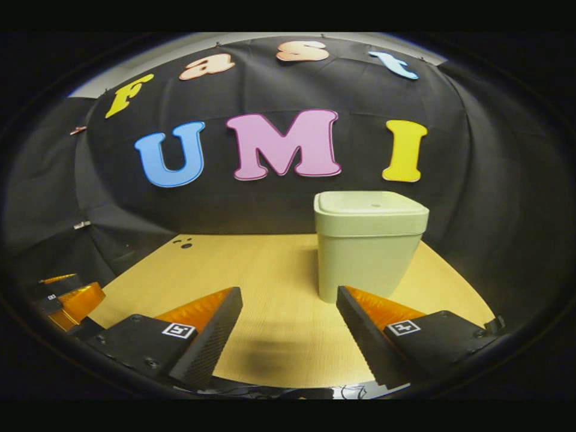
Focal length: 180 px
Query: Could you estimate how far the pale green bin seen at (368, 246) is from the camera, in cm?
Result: approximately 31.2cm
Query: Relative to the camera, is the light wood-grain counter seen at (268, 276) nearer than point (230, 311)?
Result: no
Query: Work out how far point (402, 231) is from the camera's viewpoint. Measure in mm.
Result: approximately 290mm
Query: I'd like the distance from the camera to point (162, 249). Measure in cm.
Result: approximately 69.0cm
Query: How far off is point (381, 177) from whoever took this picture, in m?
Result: approximately 0.601m
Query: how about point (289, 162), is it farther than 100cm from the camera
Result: no
